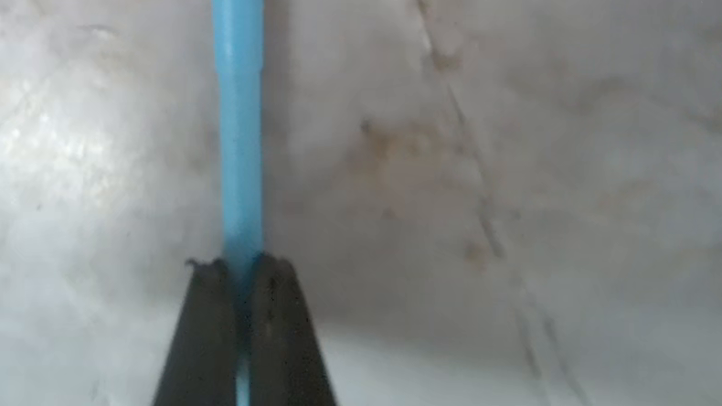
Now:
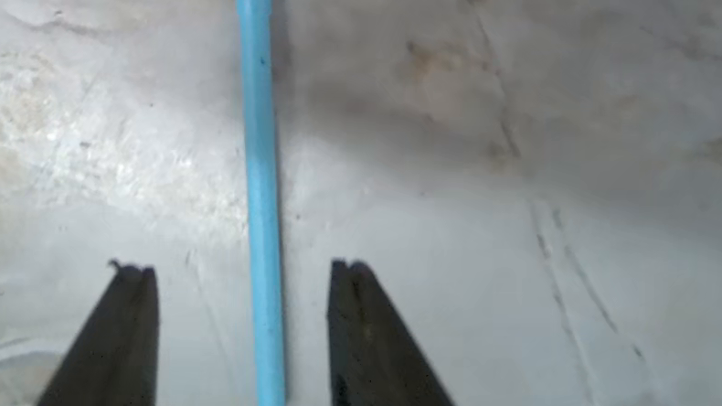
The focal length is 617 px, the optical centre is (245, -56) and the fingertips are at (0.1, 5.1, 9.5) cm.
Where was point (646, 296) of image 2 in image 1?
out of view
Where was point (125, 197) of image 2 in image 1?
[12, 318]
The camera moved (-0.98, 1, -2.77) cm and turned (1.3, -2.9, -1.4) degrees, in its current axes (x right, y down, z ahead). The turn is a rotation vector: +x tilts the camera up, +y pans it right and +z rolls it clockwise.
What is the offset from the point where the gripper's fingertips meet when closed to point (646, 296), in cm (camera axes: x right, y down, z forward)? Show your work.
Same point in image 1: out of view, so can't triangulate
Estimated depth ≈ 12.2 cm
Right of the camera ≈ 7.9 cm
Down from the camera ≈ 6.5 cm
From the fingertips = (right, down, depth) - fingertips = (7.9, 6.5, 12.2) - (0.1, 5.1, 9.5) = (7.8, 1.4, 2.7) cm
Between the fingers? no
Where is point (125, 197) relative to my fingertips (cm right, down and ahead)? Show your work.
Same point in image 1: (12, 318)
Lens distortion: small
Without the rotation = (12, 318) rotated by (-1.3, 2.9, 1.4) degrees = (35, 325)
Shift in y = 325 - 197 = 128 px
Pixels from centre = 325 - (-56) = 381 px
Depth = (focal length * move down - pixels from centre * move ahead) / shift = (617 * 1 - 381 * (-2.77)) / 128 = (617 - (-1055.37)) / 128 = 1672.37 / 128 = 13.1 cm
Right of the camera ≈ -2.6 cm
Down from the camera ≈ 5.0 cm
From the fingertips = (right, down, depth) - fingertips = (-2.6, 5.0, 13.1) - (0.1, 5.1, 9.5) = (-2.7, -0.1, 3.6) cm
Between the fingers? no
